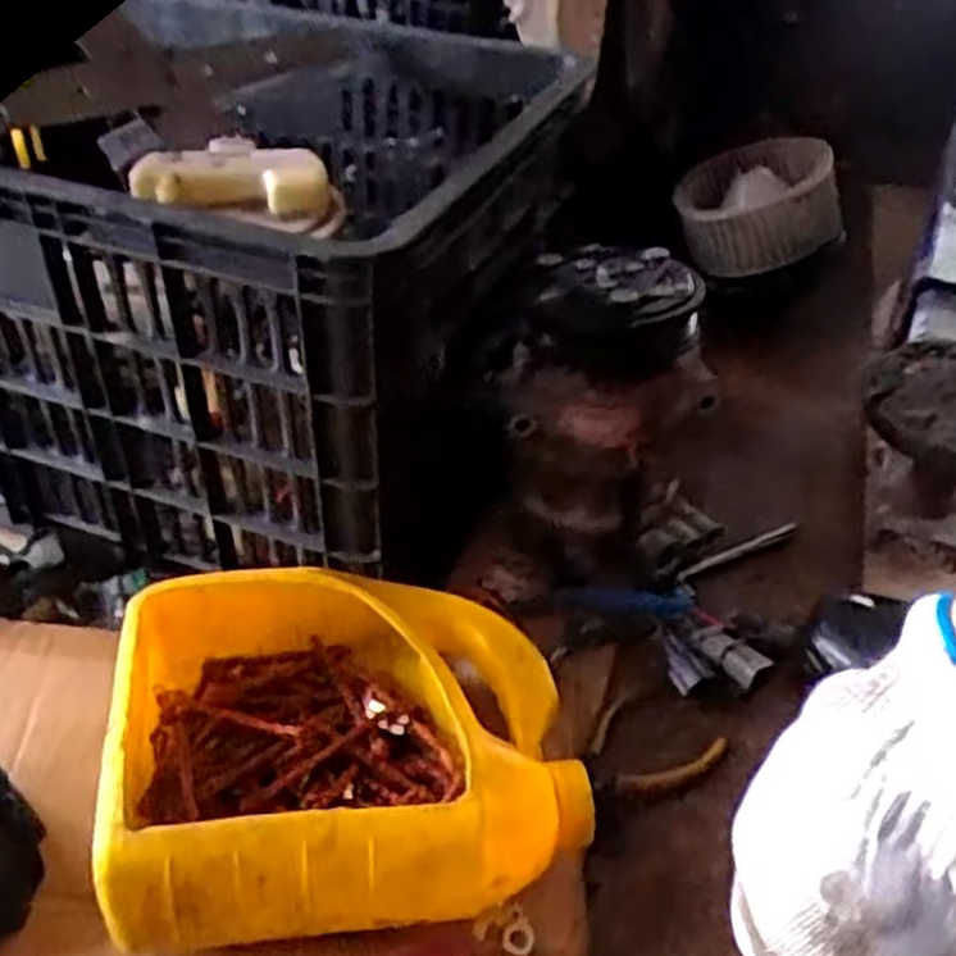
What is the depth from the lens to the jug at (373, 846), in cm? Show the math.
Opposite edges: (98, 780), (589, 780)
Physical span parallel to the image plane ≈ 24.7 cm
Apparent span = 589 - 98 = 491 px
Focal length ≈ 1000 px
Distance from the camera = focal length · physical span / apparent span = 1000 · 24.7 / 491 = 50.3 cm
